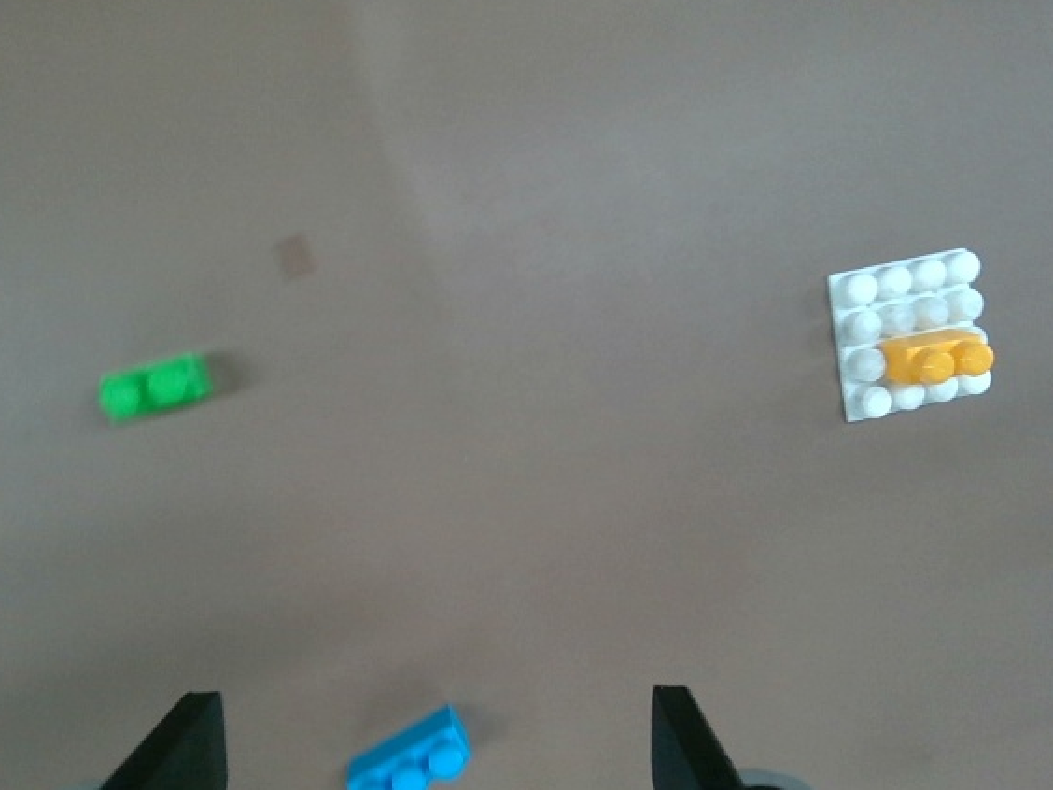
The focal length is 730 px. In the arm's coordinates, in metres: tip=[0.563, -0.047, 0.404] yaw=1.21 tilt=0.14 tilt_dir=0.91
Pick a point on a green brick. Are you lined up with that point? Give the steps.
Green brick: pixel (150, 387)
Spot straight below the gripper: (406, 442)
Error right in the image ≈ -0.173 m
Error up in the image ≈ 0.051 m
Image right, in the arm's axes = (cos(yaw), sin(yaw)) = (cos(1.21), sin(1.21)) = (0.353, 0.936)
Image up, in the arm's axes = (-sin(yaw), cos(yaw)) = (-0.936, 0.353)
Move = error right · image right + error up · image up = -0.173 · (0.353, 0.936) + 0.051 · (-0.936, 0.353) = (-0.109, -0.144) m
Goal = tip + move = (0.563, -0.047) + (-0.109, -0.144) = (0.454, -0.191) m
Length of the move = √((-0.109)² + (-0.144)²) = 0.181 m
Lined up (within 0.02 m)? 0.181 ≥ 0.02, so no
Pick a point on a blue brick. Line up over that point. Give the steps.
Blue brick: pixel (409, 766)
Spot straight below the gripper: (406, 442)
Error right in the image ≈ -0.007 m
Error up in the image ≈ -0.246 m
Image right, in the arm's axes = (cos(yaw), sin(yaw)) = (cos(1.21), sin(1.21)) = (0.353, 0.936)
Image up, in the arm's axes = (-sin(yaw), cos(yaw)) = (-0.936, 0.353)
Move = error right · image right + error up · image up = -0.007 · (0.353, 0.936) + (-0.246) · (-0.936, 0.353) = (0.228, -0.093) m
Goal = tip + move = (0.563, -0.047) + (0.228, -0.093) = (0.791, -0.140) m
Length of the move = √(0.228² + (-0.093)²) = 0.246 m
Lined up before moving (within 0.02 m)? 0.246 ≥ 0.02, so no
